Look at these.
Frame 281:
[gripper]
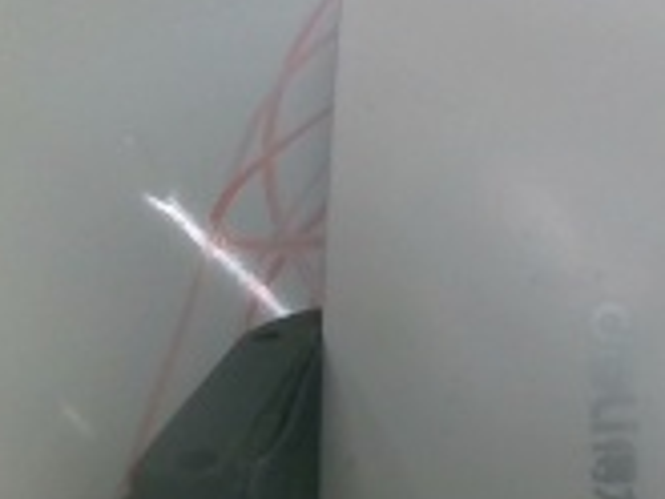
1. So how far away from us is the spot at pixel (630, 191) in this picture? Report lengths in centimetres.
approx. 8.5 cm
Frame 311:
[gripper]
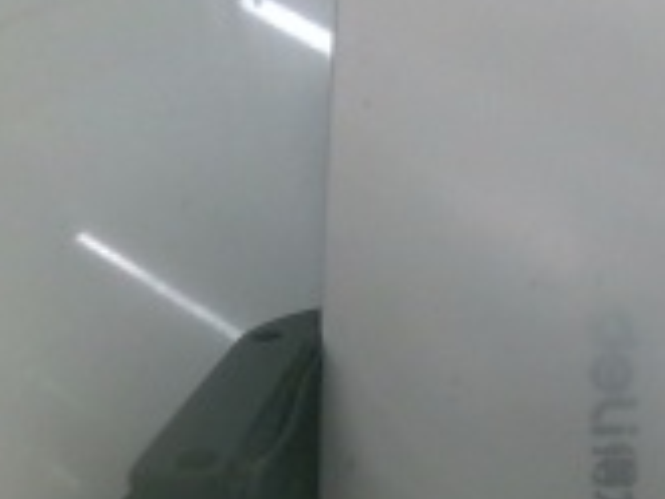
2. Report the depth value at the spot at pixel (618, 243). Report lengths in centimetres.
approx. 8.3 cm
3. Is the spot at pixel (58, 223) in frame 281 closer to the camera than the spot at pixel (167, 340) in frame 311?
no
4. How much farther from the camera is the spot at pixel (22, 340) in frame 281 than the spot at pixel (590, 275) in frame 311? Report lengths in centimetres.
11.4 cm
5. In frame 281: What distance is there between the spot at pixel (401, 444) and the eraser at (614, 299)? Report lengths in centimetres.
approx. 2.5 cm
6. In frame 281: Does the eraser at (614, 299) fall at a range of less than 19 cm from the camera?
yes
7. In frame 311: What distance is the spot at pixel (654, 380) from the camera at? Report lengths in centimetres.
approx. 8.0 cm
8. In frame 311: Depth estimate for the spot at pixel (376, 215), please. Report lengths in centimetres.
approx. 8.9 cm
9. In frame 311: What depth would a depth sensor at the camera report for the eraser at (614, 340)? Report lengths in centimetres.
approx. 8.1 cm
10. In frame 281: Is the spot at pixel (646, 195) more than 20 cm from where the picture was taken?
no
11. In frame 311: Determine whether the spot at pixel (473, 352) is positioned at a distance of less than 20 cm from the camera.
yes
